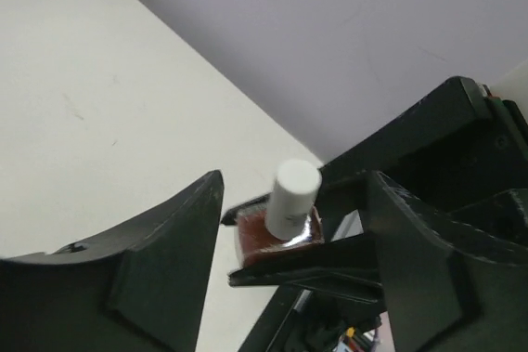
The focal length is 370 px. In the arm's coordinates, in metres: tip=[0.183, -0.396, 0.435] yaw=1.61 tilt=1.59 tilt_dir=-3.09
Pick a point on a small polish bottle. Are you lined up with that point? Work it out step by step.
Small polish bottle: at (278, 235)
Going straight down, the gripper lands at: (270, 205)
Gap right in the picture ≈ 0.000 m
Gap up in the picture ≈ -0.018 m
Picture right, in the arm's axes = (cos(yaw), sin(yaw)) = (cos(1.61), sin(1.61)) = (-0.039, 0.999)
Picture up, in the arm's axes = (-sin(yaw), cos(yaw)) = (-0.999, -0.039)
Move = gap right × picture right + gap up × picture up = 0.000 × (-0.039, 0.999) + (-0.018) × (-0.999, -0.039) = (0.018, 0.001) m
New position = tip + move = (0.183, -0.396) + (0.018, 0.001) = (0.201, -0.395) m
Distance to move = √(0.018² + 0.001²) = 0.018 m
Lined up (within 0.02 m)? 0.018 < 0.02, so yes
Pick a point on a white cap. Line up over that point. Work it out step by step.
White cap: at (295, 194)
Going straight down, the gripper lands at: (270, 205)
Gap right in the picture ≈ -0.008 m (measured in the arm's xy plane; from this camera angle, the point appears right of the landing spot)
Gap up in the picture ≈ -0.019 m (measured in the arm's xy plane; from this camera angle, the point appears above the landing spot)
Picture right, in the arm's axes = (cos(yaw), sin(yaw)) = (cos(1.61), sin(1.61)) = (-0.039, 0.999)
Picture up, in the arm's axes = (-sin(yaw), cos(yaw)) = (-0.999, -0.039)
Move = gap right × picture right + gap up × picture up = -0.008 × (-0.039, 0.999) + (-0.019) × (-0.999, -0.039) = (0.019, -0.007) m
New position = tip + move = (0.183, -0.396) + (0.019, -0.007) = (0.202, -0.403) m
Distance to move = √(0.019² + (-0.007)²) = 0.02025 m
Lined up already (within 0.02 m)? 0.02025 ≥ 0.02, so no
